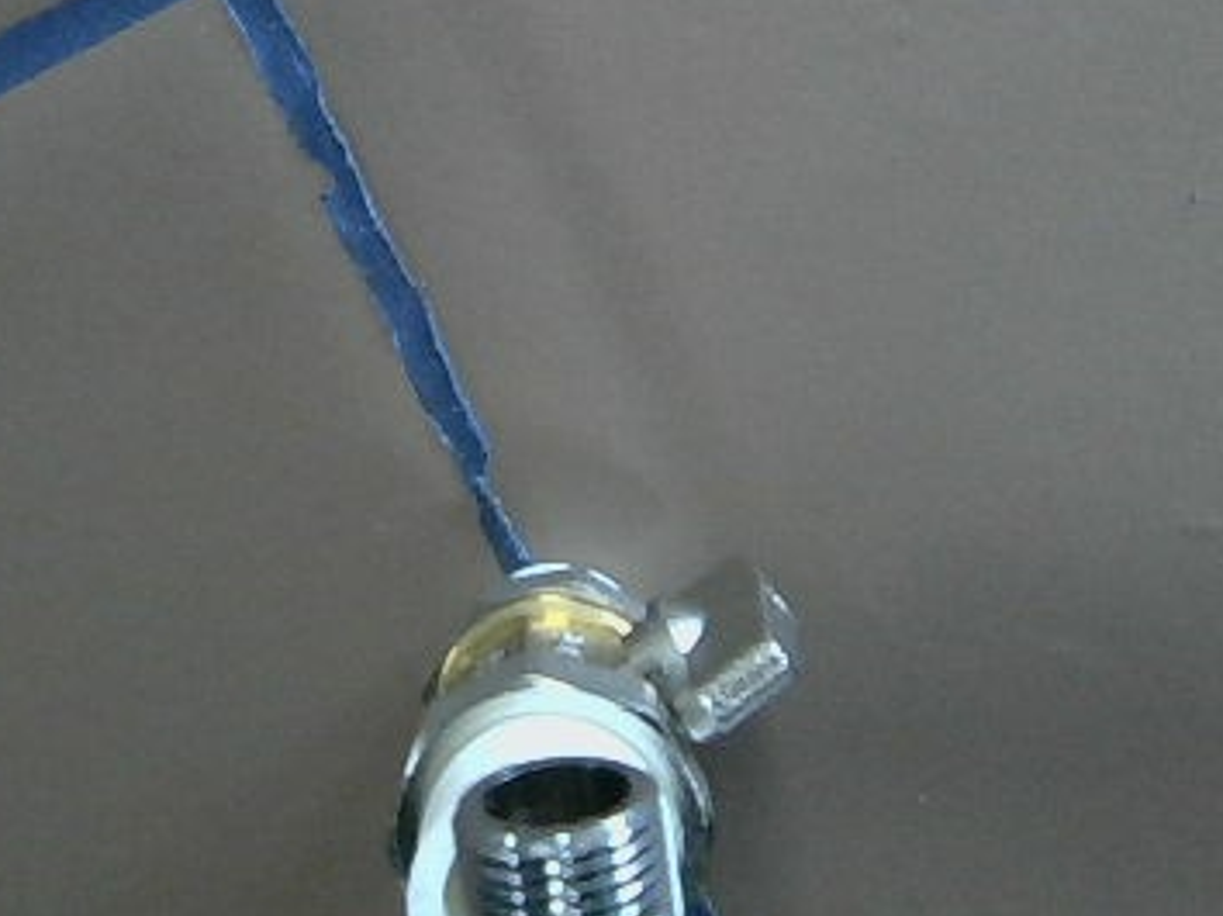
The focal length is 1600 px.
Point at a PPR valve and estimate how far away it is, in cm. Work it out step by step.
Pixel: (499, 776)
Edge pixels: (422, 721), (708, 834)
Apparent size = √((708 − 422)² + (834 − 721)²) = 308 px
Physical size ≈ 3.9 cm
Distance = focal length × physical size / apparent size = 1600 × 3.9 / 308 = 20.3 cm
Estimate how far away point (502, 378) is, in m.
0.285
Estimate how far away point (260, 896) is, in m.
0.293
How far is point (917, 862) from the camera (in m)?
0.281
